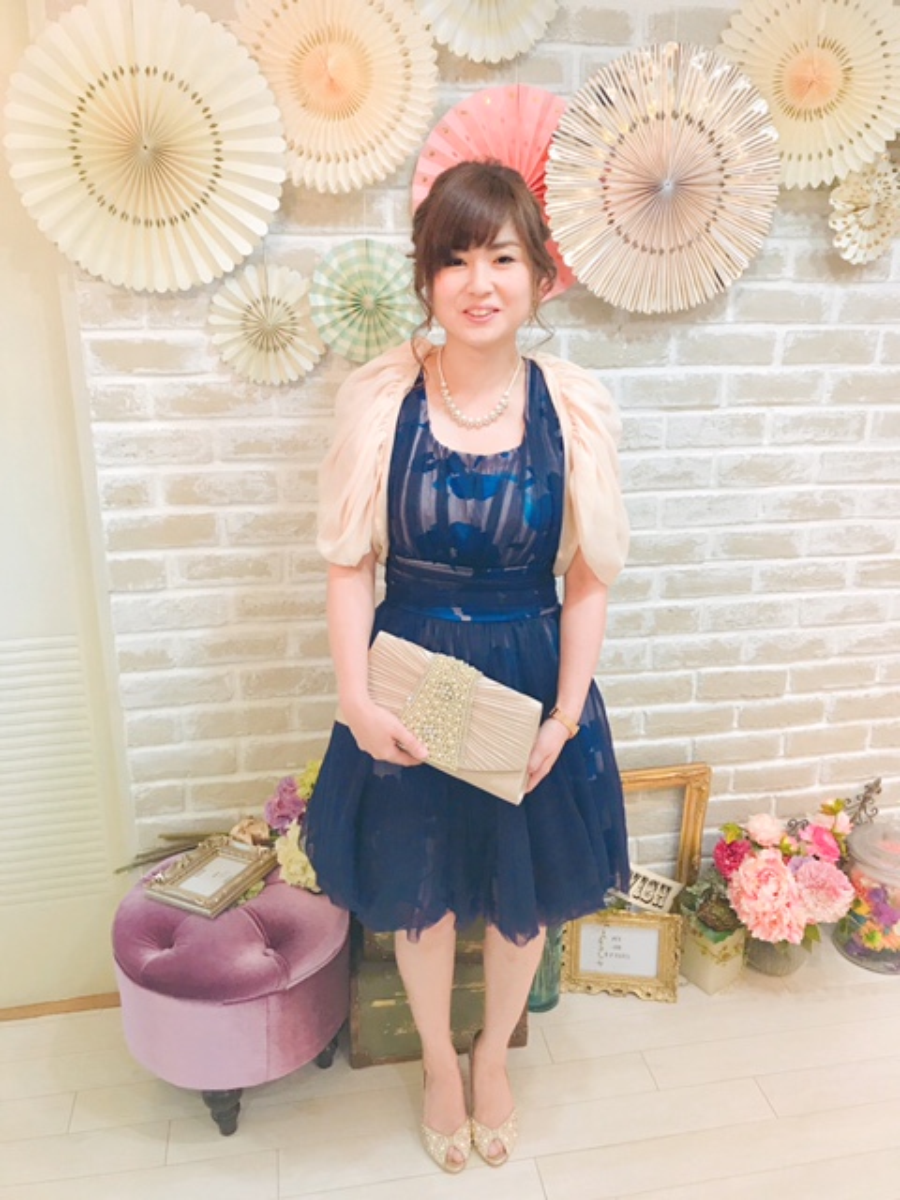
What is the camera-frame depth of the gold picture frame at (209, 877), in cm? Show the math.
Opposite edges: (144, 893), (274, 854)
Physical size across the line of sight ≈ 25.3 cm
Apparent size = √((274 − 144)² + (893 − 854)²) = 136 px
Focal length ≈ 970 px
Depth = focal length × physical size / apparent size = 970 × 25.3 / 136 = 180.4 cm
